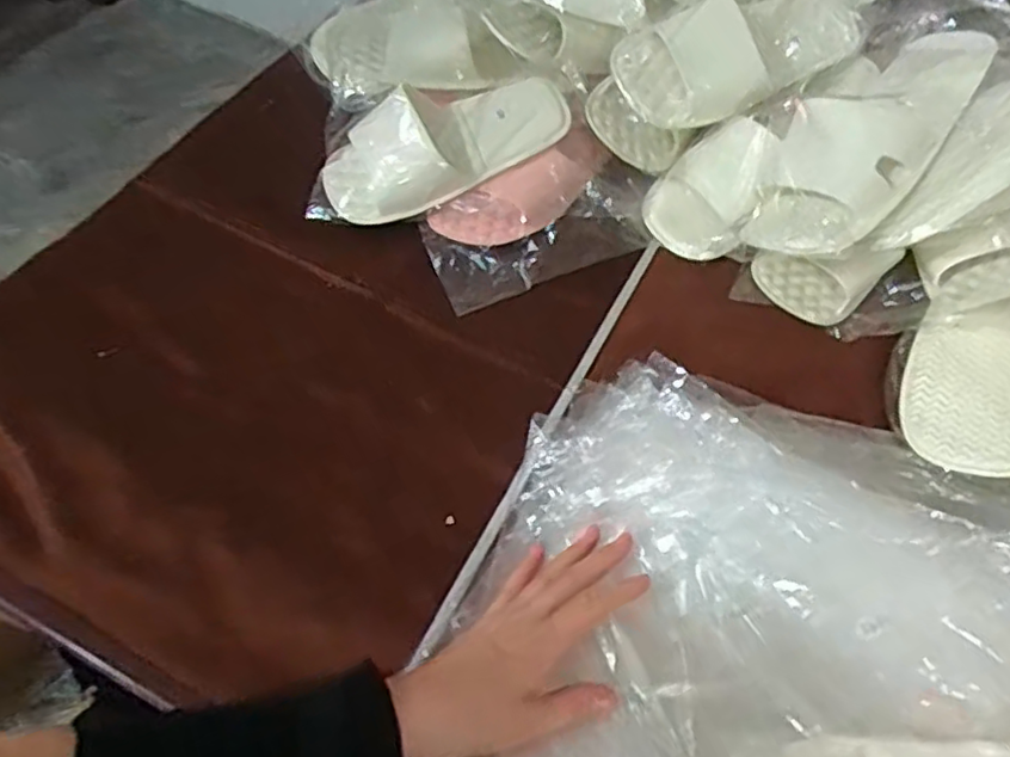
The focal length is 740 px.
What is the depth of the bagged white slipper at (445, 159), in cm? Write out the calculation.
Edge pixels: (324, 194), (551, 81)
True span across the view: about 23.6 cm
Span in the image = sqrt((551 - 324)^2 + (194 - 81)^2) = 254 px
Depth = focal length * true span / span in the image = 740 * 23.6 / 254 = 68.8 cm
